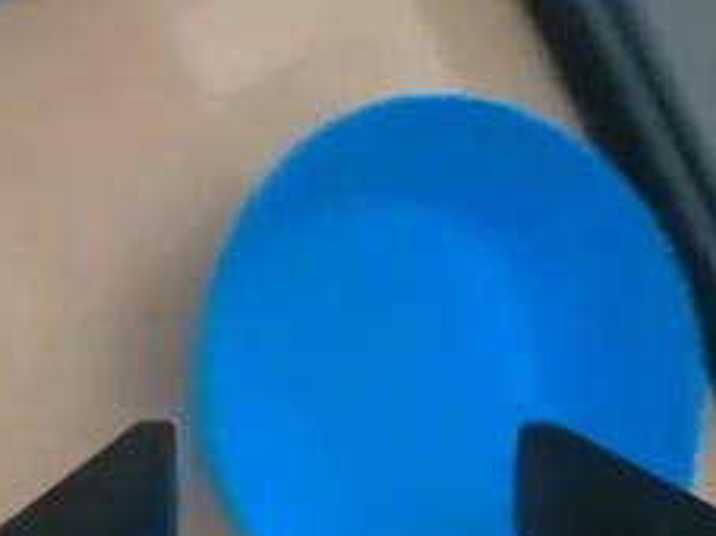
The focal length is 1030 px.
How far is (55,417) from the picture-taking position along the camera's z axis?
0.723ft

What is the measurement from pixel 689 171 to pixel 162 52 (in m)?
0.149

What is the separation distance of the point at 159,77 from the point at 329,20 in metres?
0.051

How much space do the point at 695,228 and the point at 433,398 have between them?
0.092m

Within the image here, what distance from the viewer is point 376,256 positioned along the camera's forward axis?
0.863ft

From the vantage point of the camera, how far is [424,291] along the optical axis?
26.7cm

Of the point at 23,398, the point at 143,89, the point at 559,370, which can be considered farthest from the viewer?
the point at 559,370

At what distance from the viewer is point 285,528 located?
0.781 ft

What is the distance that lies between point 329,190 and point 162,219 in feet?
0.136

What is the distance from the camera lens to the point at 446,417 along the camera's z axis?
26.4 centimetres

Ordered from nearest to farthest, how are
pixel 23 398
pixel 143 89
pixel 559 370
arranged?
pixel 23 398
pixel 143 89
pixel 559 370

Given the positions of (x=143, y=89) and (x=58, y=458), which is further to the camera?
(x=143, y=89)

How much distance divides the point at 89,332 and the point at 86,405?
0.017 meters

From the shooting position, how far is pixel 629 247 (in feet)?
0.847

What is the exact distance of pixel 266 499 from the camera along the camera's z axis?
9.34 inches

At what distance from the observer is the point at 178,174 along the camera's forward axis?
24.5 centimetres

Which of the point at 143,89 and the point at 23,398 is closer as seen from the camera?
the point at 23,398

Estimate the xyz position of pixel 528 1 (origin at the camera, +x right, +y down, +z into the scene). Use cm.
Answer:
(4.7, -7.6, 30.2)

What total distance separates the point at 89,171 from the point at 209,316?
45 millimetres

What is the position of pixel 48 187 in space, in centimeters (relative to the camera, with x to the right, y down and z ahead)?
(-7.1, -1.8, 22.9)

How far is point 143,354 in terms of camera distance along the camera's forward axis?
0.233m

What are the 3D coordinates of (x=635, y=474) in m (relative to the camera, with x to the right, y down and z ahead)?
(0.024, 0.018, 0.092)

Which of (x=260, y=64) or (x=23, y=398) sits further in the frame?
(x=260, y=64)
